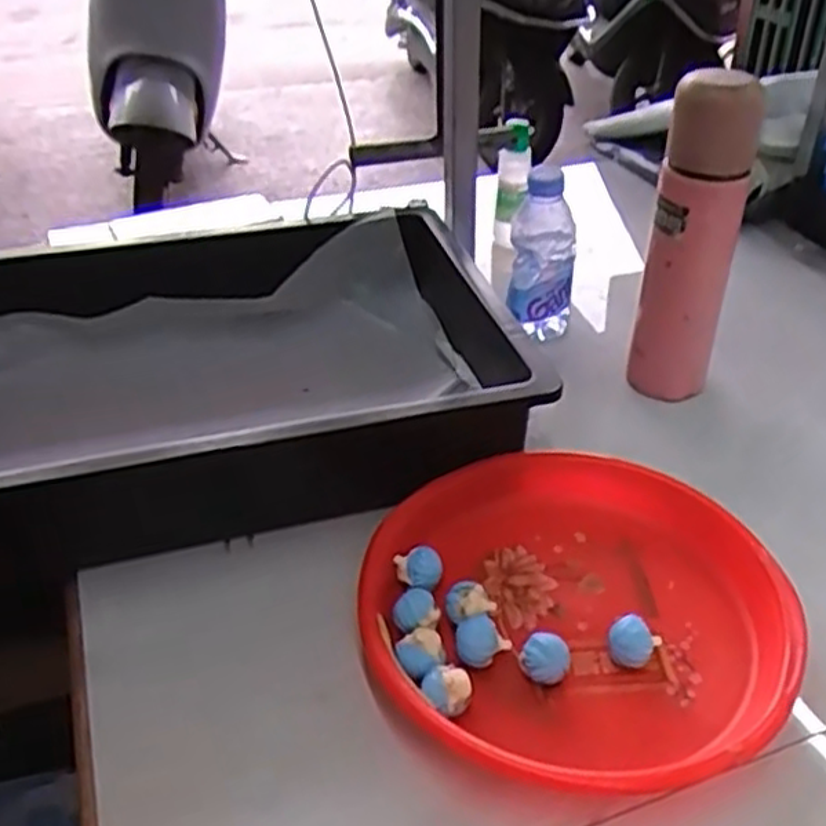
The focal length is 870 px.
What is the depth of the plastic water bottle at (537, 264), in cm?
77.6
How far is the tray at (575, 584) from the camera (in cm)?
53.2
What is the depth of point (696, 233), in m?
0.657
